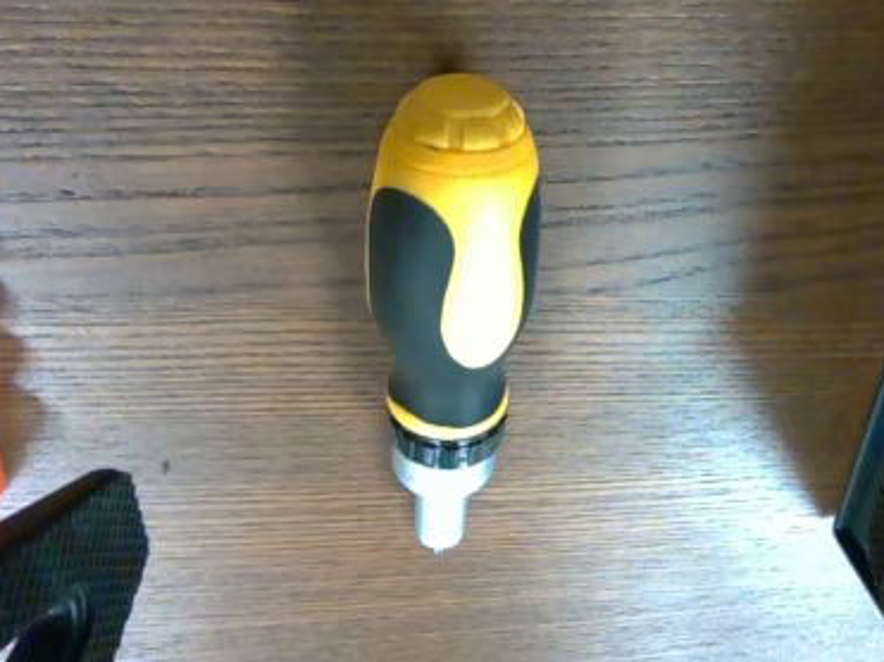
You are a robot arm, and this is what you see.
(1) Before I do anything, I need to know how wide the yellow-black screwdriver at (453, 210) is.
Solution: Approx. 0.026m.
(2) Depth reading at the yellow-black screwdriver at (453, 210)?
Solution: Approx. 0.119m.
